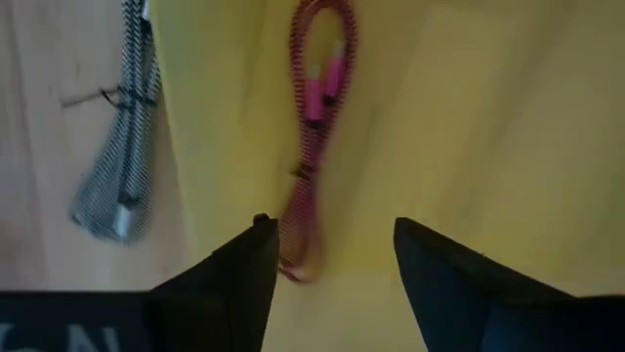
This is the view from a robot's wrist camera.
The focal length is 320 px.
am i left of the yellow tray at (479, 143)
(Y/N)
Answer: Y
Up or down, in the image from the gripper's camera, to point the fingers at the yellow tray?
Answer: Up
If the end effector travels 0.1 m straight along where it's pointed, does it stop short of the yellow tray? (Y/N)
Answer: N
